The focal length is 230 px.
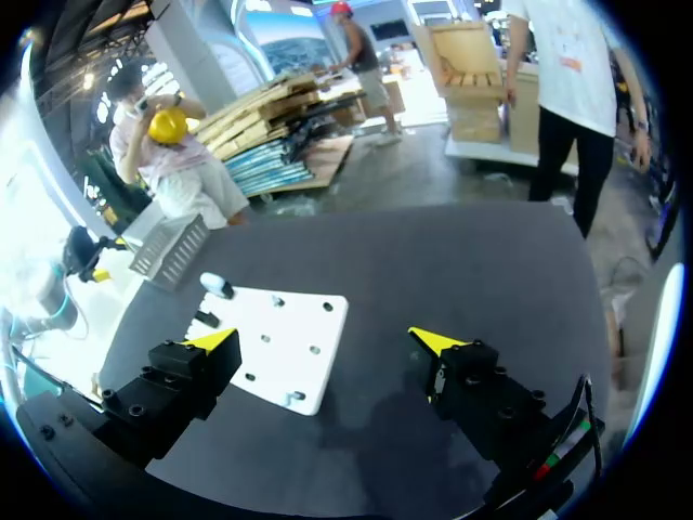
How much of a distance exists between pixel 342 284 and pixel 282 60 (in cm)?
389.5

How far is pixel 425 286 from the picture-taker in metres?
0.273

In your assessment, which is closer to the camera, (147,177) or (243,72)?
(147,177)

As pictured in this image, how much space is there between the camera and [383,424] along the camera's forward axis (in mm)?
183

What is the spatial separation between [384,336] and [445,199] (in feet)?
4.265

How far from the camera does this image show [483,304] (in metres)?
0.223

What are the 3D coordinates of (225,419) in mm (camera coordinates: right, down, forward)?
(-151, 236, 233)

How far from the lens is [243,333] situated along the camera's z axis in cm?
31.9

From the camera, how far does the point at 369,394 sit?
21.0 cm

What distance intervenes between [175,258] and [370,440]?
57.7cm

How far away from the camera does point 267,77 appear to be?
258.3cm

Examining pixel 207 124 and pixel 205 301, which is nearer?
pixel 205 301

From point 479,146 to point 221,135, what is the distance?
6.564 ft

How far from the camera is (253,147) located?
5.425 ft

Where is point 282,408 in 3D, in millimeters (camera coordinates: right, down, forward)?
(-62, 190, 228)

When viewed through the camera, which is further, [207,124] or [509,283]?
[207,124]

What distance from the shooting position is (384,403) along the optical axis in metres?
0.198

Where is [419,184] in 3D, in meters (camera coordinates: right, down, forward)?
(0.608, -0.479, 1.484)

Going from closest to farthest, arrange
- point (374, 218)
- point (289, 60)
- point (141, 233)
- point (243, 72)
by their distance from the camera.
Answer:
point (374, 218)
point (141, 233)
point (243, 72)
point (289, 60)

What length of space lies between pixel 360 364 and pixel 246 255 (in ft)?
1.084

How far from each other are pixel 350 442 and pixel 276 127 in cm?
184.1

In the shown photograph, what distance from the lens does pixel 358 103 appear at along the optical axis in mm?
2435

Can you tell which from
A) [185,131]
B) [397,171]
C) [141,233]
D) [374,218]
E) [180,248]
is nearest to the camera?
[374,218]
